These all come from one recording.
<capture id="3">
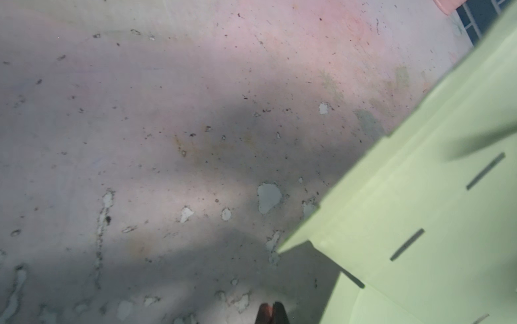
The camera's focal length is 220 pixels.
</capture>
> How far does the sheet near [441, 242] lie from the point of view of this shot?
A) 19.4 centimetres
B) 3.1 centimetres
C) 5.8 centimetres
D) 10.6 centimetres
D)
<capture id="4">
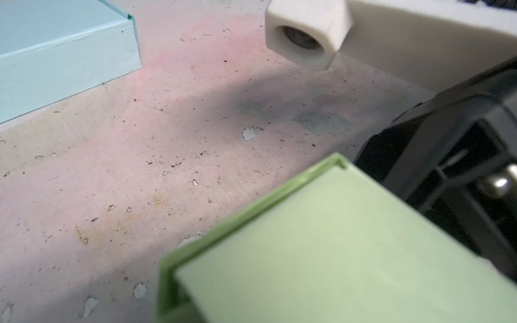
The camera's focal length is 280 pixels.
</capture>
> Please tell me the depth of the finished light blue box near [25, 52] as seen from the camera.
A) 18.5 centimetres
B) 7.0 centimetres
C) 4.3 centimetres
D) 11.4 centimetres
A)
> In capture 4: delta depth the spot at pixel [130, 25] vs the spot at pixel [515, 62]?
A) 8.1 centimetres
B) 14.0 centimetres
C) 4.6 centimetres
B)
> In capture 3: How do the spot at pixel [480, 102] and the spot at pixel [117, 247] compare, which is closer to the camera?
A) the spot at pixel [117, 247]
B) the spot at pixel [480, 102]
B)
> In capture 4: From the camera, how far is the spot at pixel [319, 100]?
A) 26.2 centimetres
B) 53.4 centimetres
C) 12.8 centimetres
A)
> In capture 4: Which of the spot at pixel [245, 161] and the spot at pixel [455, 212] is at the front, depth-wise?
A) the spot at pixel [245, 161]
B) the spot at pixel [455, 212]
B)
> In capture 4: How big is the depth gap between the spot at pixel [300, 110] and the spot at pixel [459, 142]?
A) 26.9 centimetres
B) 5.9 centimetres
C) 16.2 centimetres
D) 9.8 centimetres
C)
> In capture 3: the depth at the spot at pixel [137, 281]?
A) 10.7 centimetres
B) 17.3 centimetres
A)
